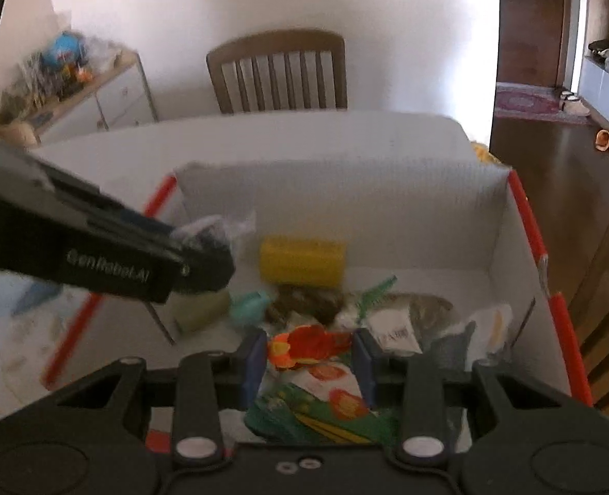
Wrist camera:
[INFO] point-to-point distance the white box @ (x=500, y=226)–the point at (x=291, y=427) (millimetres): 219
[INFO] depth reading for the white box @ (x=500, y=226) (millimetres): 279
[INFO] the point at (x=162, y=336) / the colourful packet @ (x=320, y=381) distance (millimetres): 148
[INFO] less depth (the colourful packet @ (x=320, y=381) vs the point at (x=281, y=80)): colourful packet @ (x=320, y=381)
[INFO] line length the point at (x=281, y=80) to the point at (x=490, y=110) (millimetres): 750
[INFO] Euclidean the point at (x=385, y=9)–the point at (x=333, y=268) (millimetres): 1089
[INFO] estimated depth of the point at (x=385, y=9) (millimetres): 1035
